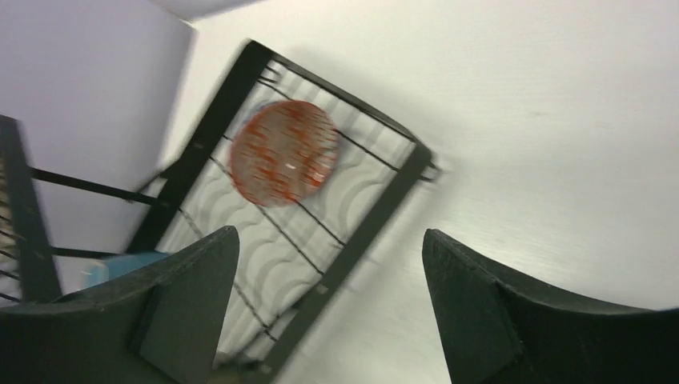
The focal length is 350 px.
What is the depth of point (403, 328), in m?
0.315
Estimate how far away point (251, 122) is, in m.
0.313
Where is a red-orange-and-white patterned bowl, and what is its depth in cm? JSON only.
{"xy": [283, 147], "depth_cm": 34.8}
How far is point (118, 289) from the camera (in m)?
0.080
